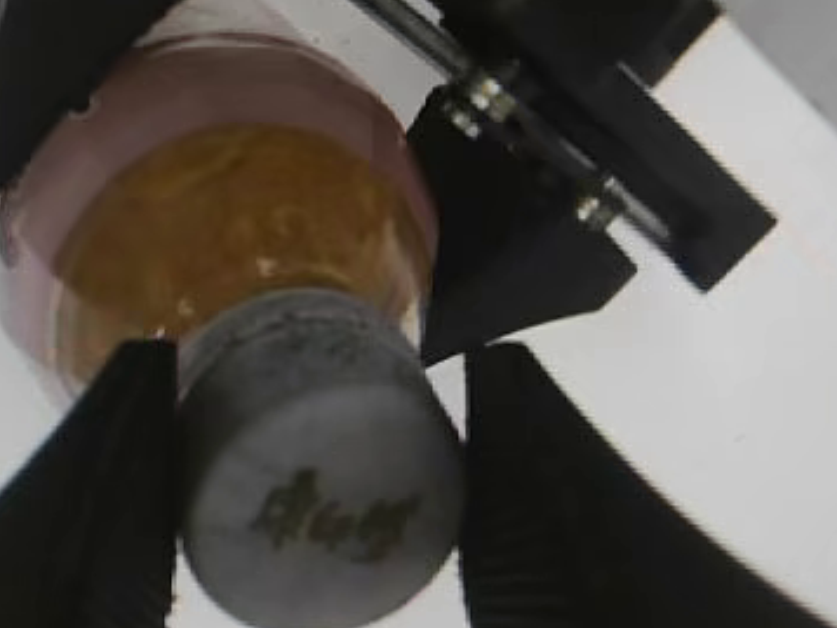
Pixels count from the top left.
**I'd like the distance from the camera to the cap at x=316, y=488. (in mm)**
approx. 105 mm

